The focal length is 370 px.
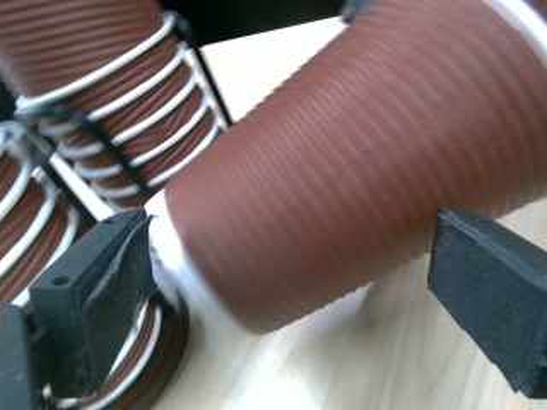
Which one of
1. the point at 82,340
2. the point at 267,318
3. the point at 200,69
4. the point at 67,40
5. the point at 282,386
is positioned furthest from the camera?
the point at 200,69

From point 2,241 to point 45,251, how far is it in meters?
0.017

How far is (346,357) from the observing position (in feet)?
0.548

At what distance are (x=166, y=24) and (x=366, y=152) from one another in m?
0.131

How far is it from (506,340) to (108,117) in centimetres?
16.5

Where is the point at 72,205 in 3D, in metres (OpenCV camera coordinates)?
(-0.087, 0.000, 0.154)

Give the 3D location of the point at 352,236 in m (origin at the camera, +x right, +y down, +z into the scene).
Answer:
(0.022, 0.009, 0.107)

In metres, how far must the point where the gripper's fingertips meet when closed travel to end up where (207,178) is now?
0.029

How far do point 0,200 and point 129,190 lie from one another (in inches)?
2.50

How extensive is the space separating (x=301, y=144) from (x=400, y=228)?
35mm

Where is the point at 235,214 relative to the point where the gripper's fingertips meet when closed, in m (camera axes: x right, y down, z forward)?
(-0.015, -0.004, -0.005)

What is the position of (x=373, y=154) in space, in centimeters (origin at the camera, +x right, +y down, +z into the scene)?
(2.7, -1.4, 10.1)

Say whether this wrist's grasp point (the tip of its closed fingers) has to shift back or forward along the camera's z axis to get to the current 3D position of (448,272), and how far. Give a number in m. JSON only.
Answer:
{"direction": "back", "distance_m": 0.022}

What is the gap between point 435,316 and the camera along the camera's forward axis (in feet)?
0.551

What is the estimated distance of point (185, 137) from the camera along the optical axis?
7.45 inches

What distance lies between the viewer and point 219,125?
21.8cm

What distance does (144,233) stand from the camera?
0.096 m

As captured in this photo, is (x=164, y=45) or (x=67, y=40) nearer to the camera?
(x=67, y=40)

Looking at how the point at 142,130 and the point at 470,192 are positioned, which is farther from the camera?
the point at 142,130

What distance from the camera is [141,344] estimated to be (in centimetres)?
18.2

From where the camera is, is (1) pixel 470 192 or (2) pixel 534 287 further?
(1) pixel 470 192

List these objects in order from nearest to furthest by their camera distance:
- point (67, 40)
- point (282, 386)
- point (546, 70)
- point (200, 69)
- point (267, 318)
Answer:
point (546, 70) → point (267, 318) → point (67, 40) → point (282, 386) → point (200, 69)

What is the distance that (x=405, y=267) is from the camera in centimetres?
19.0

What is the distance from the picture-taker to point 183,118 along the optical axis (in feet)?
0.612

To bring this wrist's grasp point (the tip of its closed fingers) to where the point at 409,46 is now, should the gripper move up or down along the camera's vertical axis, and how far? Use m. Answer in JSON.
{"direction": "up", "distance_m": 0.049}

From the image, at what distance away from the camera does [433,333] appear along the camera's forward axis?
163 mm

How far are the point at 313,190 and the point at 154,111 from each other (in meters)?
0.105
